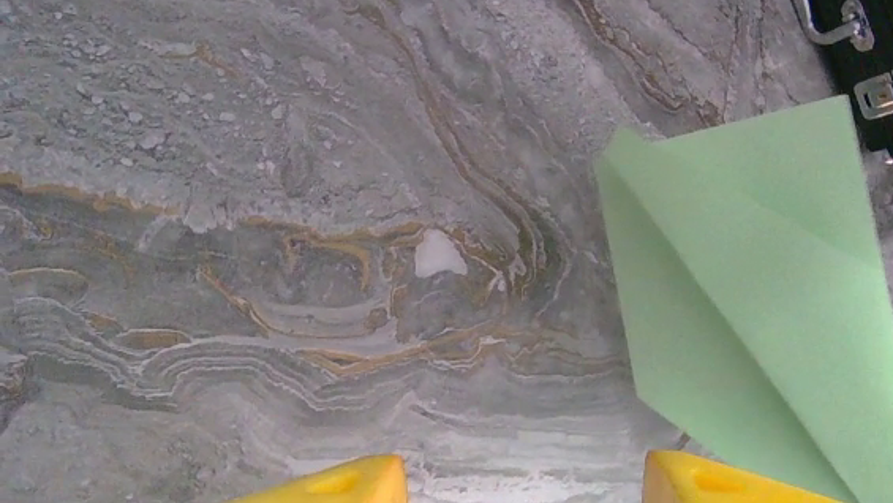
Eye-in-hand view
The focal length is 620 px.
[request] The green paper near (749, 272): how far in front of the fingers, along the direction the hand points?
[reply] 12.0 centimeters
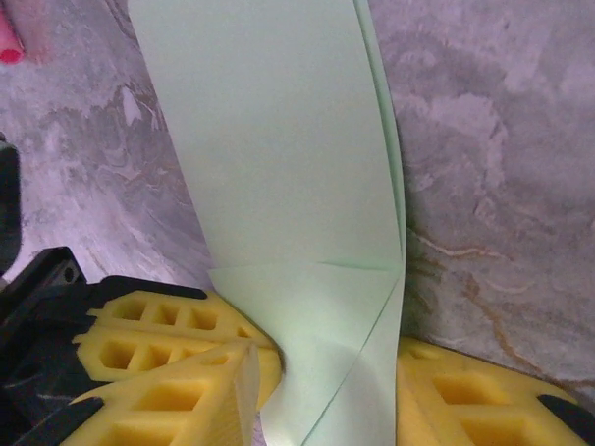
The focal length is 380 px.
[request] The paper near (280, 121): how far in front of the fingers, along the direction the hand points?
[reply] 3.5 centimeters
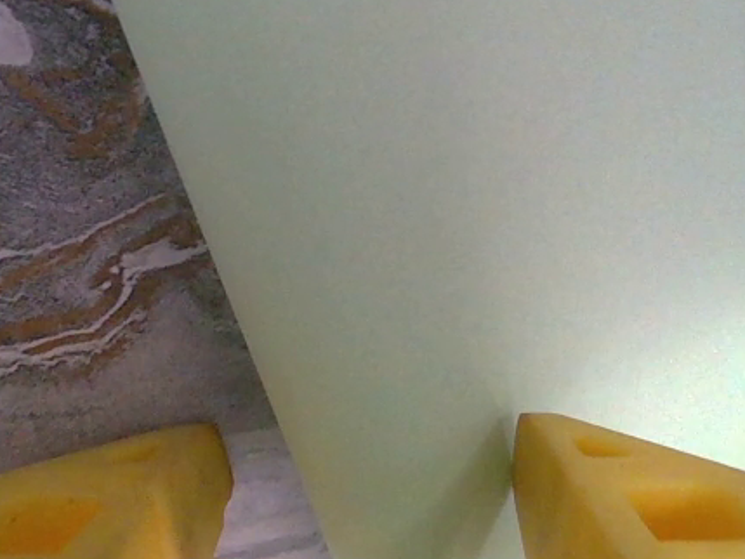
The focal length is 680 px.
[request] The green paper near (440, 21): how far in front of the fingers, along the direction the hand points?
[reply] 1.8 centimeters
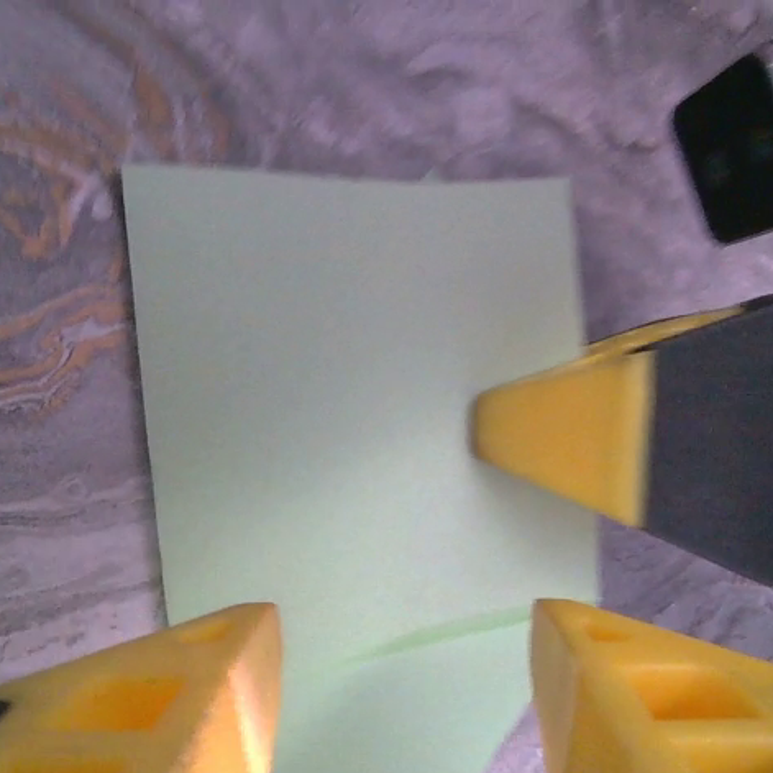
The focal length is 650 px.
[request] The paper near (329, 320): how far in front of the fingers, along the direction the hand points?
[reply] 6.7 centimeters
